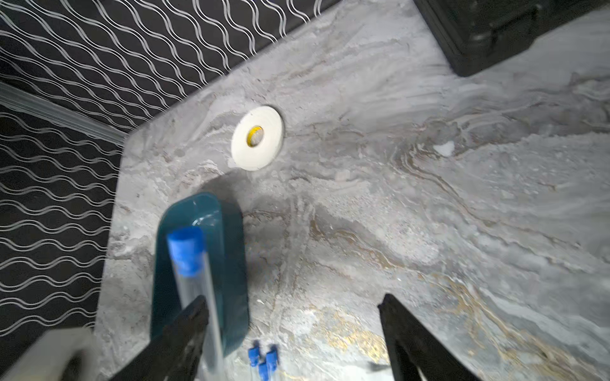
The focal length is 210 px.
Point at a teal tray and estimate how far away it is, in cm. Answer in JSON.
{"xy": [202, 210], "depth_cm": 41.8}
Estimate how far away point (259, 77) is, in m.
0.46
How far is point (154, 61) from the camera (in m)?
0.51
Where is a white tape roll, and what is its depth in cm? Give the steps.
Location: (259, 130)
Opposite edges: (245, 169), (270, 107)
Size in the image = sqrt((270 - 245)^2 + (169 - 107)^2) = 67 px
Actual size ≈ 12.1 cm
Distance = focal length * actual size / size in the image = 210 * 12.1 / 67 = 37.9 cm
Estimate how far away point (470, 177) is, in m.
0.25
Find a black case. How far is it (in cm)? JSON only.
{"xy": [481, 30], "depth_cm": 21.7}
